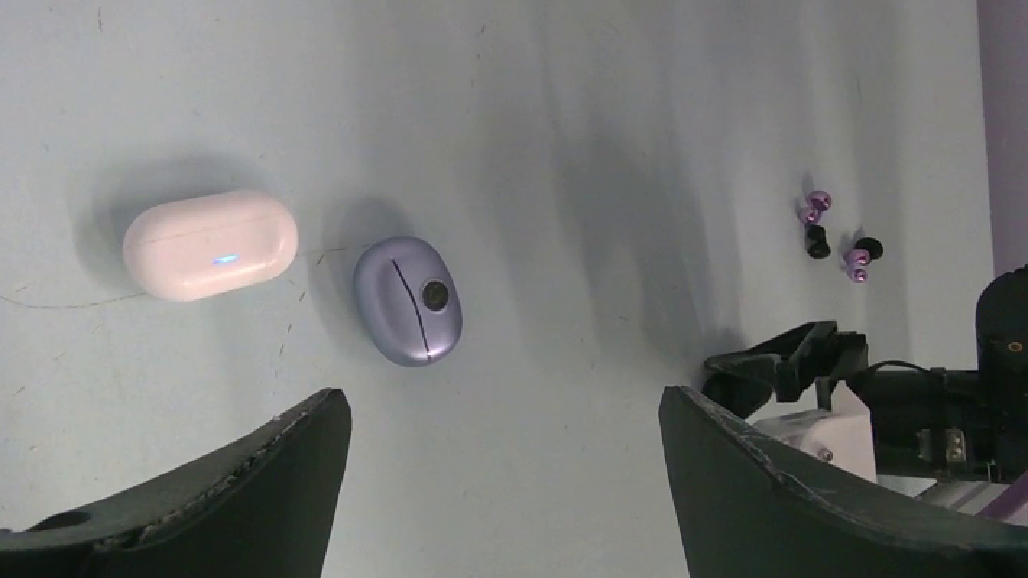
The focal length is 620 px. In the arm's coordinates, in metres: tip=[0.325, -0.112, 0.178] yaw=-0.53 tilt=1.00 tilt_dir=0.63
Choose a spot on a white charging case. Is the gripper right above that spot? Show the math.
White charging case: at (210, 244)
Spot straight below the gripper: (320, 366)
Offset right in the image ~ -0.050 m
Offset up in the image ~ 0.052 m
Image right, in the arm's axes = (cos(yaw), sin(yaw)) = (cos(-0.53), sin(-0.53)) = (0.863, -0.506)
Image up, in the arm's axes = (-sin(yaw), cos(yaw)) = (0.506, 0.863)
Move = offset right * image right + offset up * image up = -0.050 * (0.863, -0.506) + 0.052 * (0.506, 0.863) = (-0.017, 0.070) m
Target = tip + move = (0.325, -0.112) + (-0.017, 0.070) = (0.308, -0.042) m
Distance to move = sqrt((-0.017)**2 + 0.070**2) = 0.072 m
Lined up (within 0.02 m)? 0.072 >= 0.02, so no
